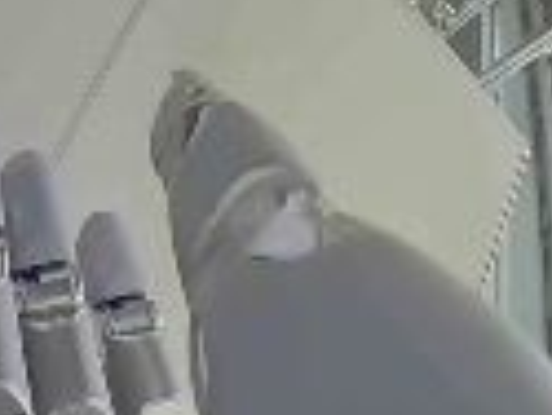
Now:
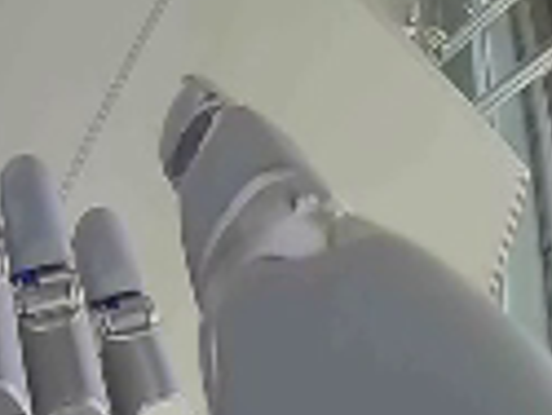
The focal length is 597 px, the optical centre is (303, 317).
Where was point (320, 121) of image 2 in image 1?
[322, 84]
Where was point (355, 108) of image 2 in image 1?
[358, 73]
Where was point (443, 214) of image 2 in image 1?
[442, 184]
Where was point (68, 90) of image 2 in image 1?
[71, 42]
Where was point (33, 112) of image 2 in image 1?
[36, 63]
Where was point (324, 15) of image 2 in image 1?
out of view
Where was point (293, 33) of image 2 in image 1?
out of view
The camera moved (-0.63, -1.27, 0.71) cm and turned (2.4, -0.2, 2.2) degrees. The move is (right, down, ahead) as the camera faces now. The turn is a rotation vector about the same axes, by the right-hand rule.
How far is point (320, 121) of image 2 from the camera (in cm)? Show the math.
Same point in image 1: (322, 84)
Lens distortion: too large to triangulate
Estimated depth ≈ 134.4 cm
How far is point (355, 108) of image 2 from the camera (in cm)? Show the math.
Same point in image 1: (358, 73)
Lens distortion: too large to triangulate
Estimated depth ≈ 136.3 cm
